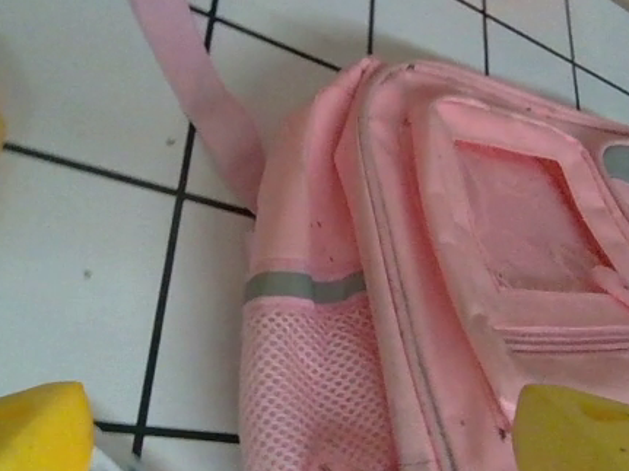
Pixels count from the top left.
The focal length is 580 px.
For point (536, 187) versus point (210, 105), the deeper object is point (536, 187).
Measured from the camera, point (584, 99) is 45.9 cm away.
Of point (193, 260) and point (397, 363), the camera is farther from point (193, 260).
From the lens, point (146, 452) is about 22.6 cm away.
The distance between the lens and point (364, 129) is 22.6 cm.
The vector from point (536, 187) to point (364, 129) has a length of 13.8 cm.
